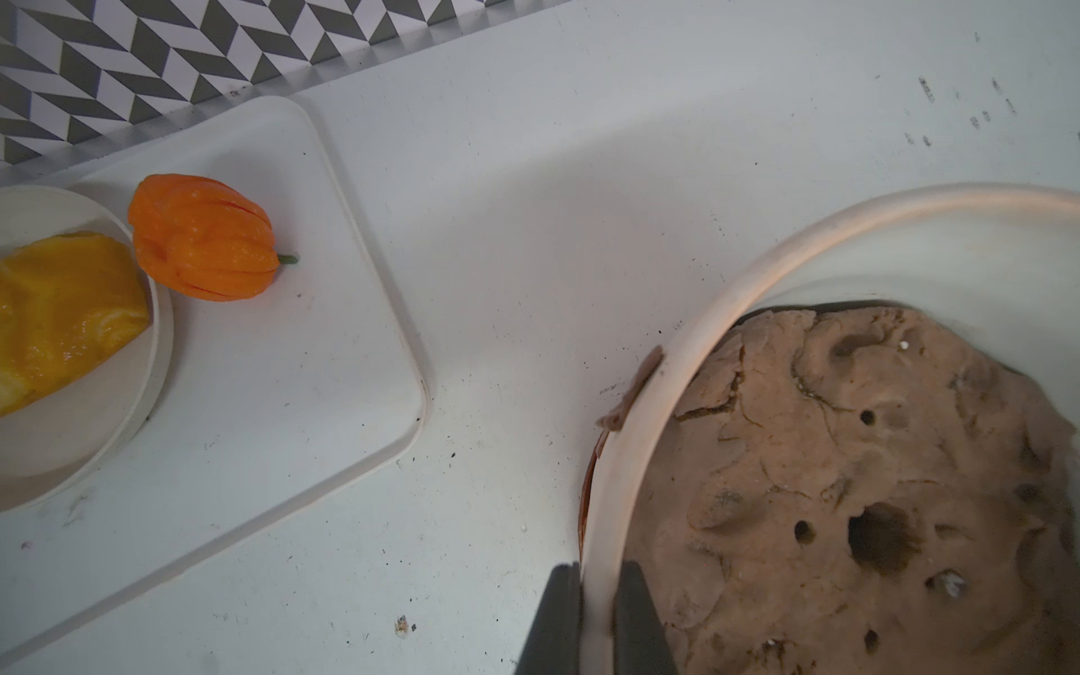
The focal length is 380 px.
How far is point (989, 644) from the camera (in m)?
0.12
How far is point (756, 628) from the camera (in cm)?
11.5
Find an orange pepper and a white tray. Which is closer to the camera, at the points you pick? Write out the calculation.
Orange pepper: at (205, 241), depth ≈ 20.5 cm
White tray: at (328, 351), depth ≈ 24.3 cm
Depths: 20.5 < 24.3
Closer to the camera: orange pepper
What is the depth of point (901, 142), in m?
0.26
